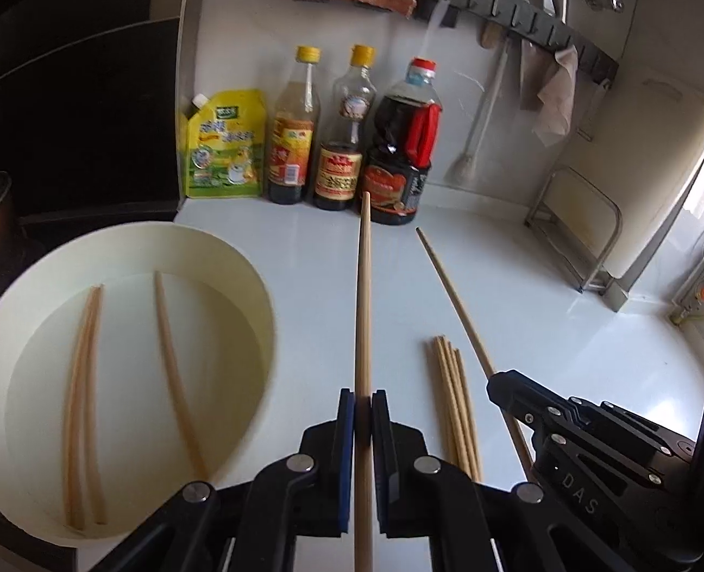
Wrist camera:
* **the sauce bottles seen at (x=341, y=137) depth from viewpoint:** 17.5 inches
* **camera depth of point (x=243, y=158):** 18.7 inches
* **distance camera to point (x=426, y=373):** 12.1 inches
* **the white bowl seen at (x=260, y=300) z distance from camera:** 9.8 inches
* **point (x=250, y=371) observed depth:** 9.8 inches
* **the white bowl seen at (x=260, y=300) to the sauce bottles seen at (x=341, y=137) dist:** 11.9 inches
